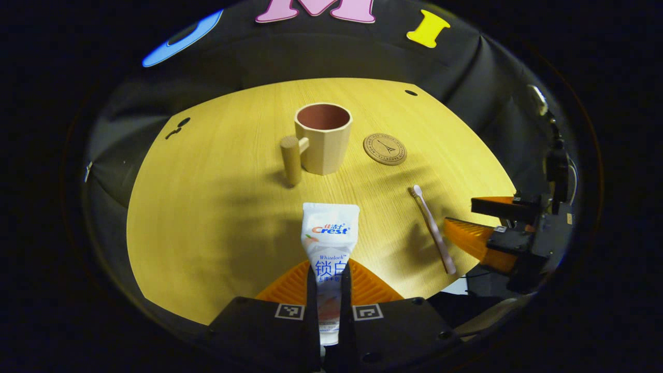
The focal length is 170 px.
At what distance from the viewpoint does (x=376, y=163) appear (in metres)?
0.294

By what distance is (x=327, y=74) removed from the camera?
456 mm

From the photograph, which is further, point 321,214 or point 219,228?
point 219,228

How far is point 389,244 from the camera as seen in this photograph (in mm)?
226

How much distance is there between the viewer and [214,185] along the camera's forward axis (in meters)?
0.249

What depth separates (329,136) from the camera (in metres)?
0.198

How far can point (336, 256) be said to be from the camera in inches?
4.62

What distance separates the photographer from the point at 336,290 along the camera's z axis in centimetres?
10.3

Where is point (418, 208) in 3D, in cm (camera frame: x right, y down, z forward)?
(15.2, 3.5, 25.7)

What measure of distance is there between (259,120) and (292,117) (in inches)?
3.16

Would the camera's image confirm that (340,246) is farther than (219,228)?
No

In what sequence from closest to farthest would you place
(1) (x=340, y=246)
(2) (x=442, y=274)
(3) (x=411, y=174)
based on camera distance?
1. (1) (x=340, y=246)
2. (2) (x=442, y=274)
3. (3) (x=411, y=174)

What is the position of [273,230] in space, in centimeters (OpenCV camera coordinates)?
(-8.3, 6.5, 22.4)

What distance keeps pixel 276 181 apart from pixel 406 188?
224 millimetres

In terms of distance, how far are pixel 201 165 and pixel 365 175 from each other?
0.334 meters

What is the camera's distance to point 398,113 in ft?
1.282

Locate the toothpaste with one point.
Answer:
(329, 243)

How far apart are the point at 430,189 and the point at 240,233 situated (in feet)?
1.116
